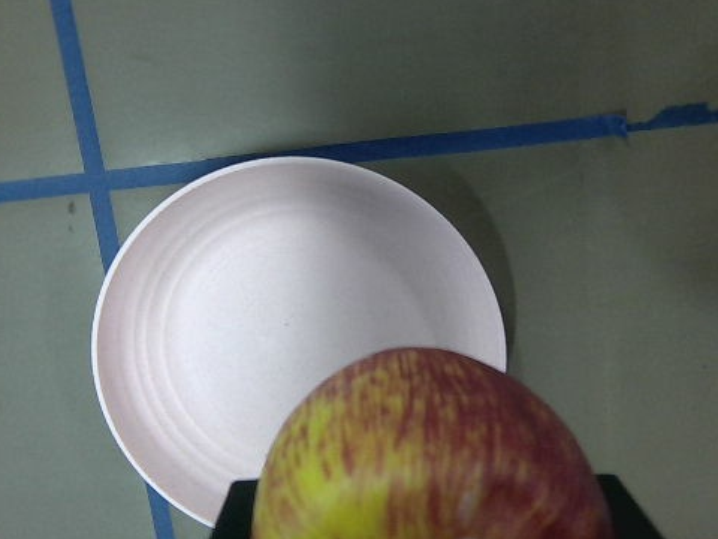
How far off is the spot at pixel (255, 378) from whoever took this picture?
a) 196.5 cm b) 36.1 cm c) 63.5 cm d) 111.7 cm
b
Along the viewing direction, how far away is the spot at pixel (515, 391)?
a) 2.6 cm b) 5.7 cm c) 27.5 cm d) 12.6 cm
d
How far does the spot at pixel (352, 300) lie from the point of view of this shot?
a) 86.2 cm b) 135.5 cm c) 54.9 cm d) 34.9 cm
d
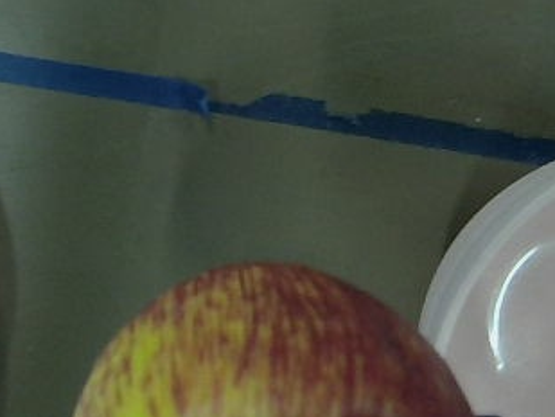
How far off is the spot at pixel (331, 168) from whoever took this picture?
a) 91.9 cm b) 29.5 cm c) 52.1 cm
b
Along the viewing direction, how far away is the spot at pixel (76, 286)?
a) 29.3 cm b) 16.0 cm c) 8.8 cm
a
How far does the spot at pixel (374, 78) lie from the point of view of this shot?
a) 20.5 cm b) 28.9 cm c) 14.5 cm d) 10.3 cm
b
